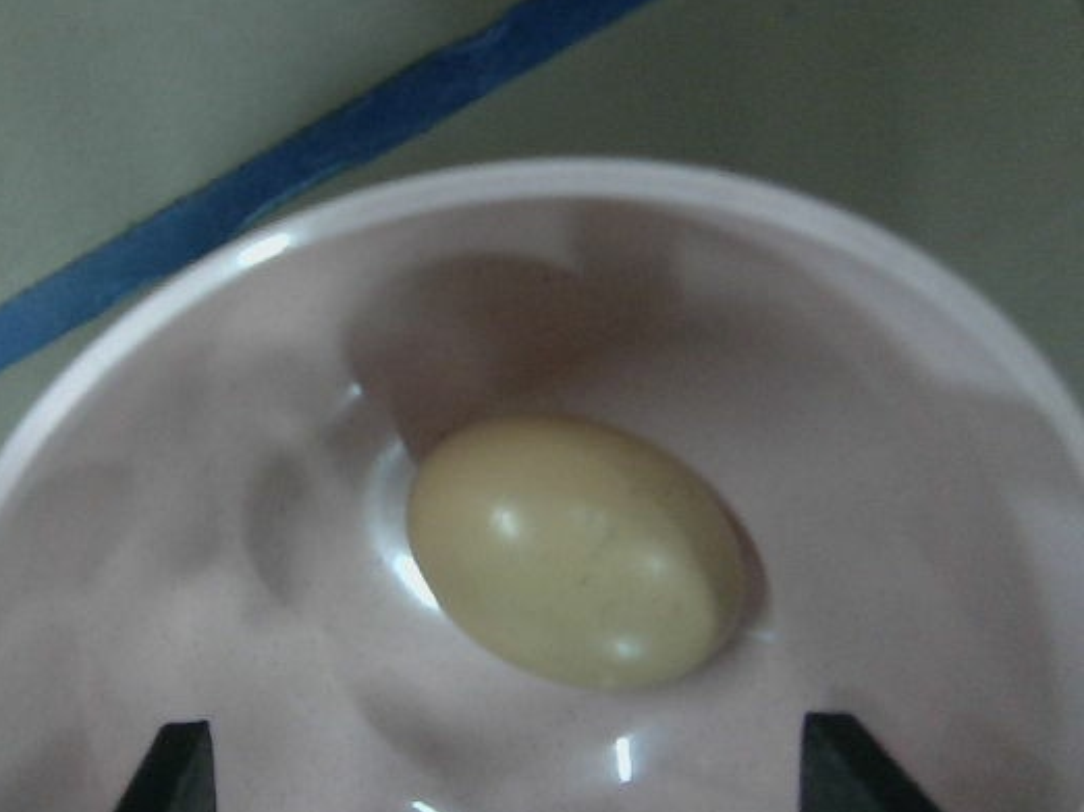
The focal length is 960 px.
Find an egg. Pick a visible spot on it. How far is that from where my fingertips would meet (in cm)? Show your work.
Where the fingertips would meet: at (499, 742), depth ≈ 16.0 cm
Egg: at (570, 540), depth ≈ 15.7 cm
Ahead = object depth − fingertip depth = 15.7 − 16.0 = -0.3 cm
Right of the fingertips ≈ 1.1 cm
Down from the fingertips ≈ -3.4 cm
Total distance = √(ahead² + right² + down²) = √((-0.3)² + 1.1² + (-3.4)²) = 3.6 cm
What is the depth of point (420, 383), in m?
0.173
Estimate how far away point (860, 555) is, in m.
0.164
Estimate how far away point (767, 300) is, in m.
0.160
